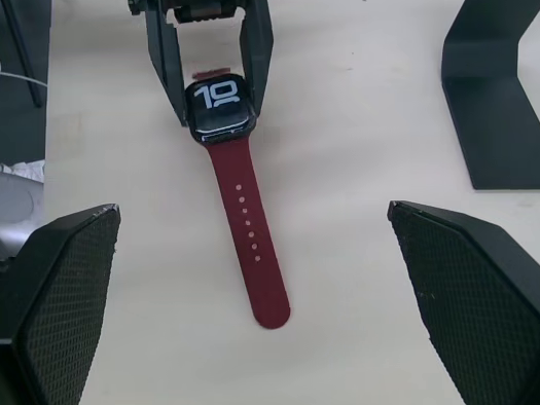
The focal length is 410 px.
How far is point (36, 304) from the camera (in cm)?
5.9
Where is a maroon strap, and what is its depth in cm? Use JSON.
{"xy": [230, 155], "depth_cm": 20.4}
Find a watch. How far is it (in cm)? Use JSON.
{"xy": [221, 118], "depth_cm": 19.8}
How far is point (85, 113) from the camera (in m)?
0.30
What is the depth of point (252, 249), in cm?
21.0
